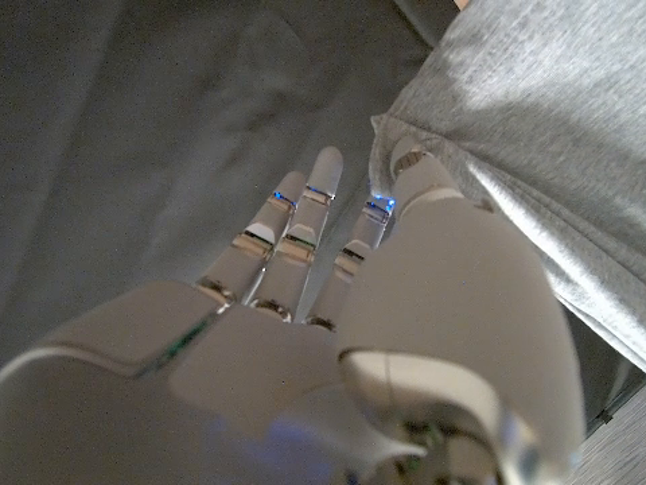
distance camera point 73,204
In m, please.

0.348m.

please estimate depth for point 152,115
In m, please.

0.324m.

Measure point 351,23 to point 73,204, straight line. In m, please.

0.350m.

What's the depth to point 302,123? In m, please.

0.345m.

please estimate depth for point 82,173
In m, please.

0.337m.

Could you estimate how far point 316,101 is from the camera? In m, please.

0.340m.

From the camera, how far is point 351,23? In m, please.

0.318m.

